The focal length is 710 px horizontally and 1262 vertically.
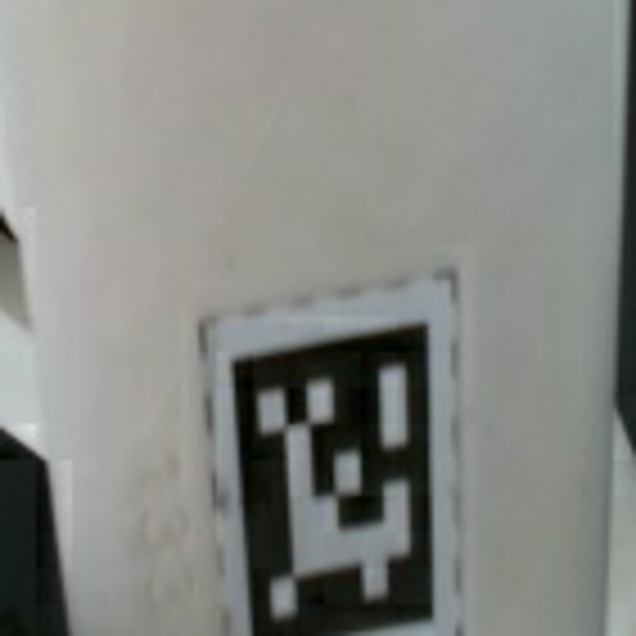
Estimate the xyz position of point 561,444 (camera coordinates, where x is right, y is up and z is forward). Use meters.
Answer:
(0.025, -0.007, 0.075)

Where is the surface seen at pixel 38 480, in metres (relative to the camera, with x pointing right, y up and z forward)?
(-0.097, -0.032, 0.245)

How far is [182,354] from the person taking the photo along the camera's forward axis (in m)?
0.07

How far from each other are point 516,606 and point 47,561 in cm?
21.2

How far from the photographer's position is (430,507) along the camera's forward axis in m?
0.07

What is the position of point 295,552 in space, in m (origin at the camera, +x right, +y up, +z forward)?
(-0.002, -0.014, 0.075)

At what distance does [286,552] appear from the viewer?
0.07m

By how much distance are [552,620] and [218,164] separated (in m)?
0.05

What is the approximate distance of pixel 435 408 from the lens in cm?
7.3

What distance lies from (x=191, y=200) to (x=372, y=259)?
18mm

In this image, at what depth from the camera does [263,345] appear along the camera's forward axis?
70 millimetres

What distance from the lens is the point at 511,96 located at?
6.7cm

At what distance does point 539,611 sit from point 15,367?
178 mm

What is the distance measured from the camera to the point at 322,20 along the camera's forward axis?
0.211 feet

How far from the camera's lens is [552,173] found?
69 mm

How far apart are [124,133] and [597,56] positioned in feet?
0.14

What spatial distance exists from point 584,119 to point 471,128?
1.1cm

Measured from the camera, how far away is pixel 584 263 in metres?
0.07
